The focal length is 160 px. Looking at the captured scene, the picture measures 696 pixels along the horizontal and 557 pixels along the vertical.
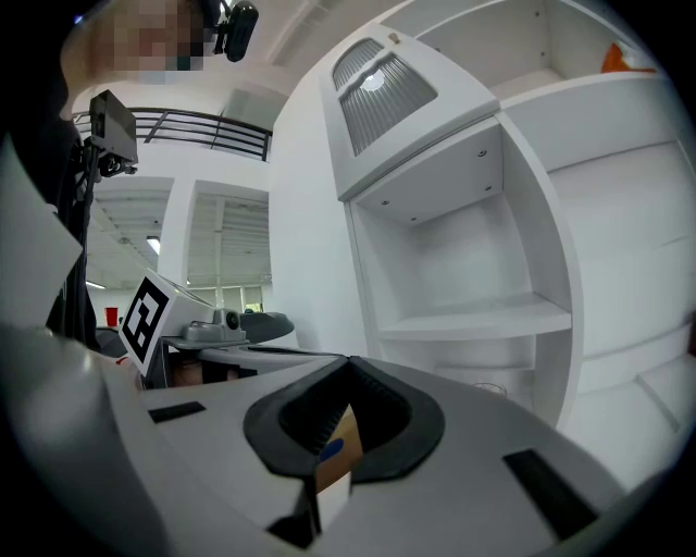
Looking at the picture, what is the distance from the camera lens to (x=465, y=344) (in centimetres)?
36.1

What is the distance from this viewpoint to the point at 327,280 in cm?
78.2

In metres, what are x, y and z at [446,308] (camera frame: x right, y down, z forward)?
(0.250, 0.082, 0.392)

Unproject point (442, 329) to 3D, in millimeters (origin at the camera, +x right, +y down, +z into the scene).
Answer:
(118, 67, 192)

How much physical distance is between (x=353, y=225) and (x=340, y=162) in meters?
0.137

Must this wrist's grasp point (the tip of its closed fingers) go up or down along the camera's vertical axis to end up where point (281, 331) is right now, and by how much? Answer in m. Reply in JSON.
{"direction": "down", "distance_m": 0.206}

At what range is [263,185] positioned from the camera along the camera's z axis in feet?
5.103

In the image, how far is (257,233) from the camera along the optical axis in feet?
8.413

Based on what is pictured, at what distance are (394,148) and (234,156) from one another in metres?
2.072

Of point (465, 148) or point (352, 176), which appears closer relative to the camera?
point (465, 148)

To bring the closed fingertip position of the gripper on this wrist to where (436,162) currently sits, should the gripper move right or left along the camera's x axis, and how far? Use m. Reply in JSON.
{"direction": "right", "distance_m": 0.134}

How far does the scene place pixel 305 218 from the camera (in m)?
0.930

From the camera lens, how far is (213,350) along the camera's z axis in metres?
0.086

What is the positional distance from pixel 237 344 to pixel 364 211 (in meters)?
0.294

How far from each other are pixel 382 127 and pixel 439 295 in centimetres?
39.8

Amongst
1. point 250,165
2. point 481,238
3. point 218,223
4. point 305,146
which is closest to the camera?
point 481,238

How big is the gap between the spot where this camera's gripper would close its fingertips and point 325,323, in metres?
0.745

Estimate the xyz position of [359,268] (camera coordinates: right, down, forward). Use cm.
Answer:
(1.6, -1.6, 29.1)

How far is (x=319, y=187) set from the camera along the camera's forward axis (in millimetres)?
807

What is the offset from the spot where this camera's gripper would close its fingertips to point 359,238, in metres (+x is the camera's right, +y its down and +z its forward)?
(0.023, -0.122, 0.186)

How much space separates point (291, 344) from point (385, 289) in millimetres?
666

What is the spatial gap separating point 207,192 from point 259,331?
5.541 feet

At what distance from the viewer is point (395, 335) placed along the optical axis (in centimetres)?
23.9

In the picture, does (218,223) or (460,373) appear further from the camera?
(218,223)

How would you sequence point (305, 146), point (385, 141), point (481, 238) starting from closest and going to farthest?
point (385, 141), point (481, 238), point (305, 146)

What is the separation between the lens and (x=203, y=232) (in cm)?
202.3

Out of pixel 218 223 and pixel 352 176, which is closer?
pixel 352 176
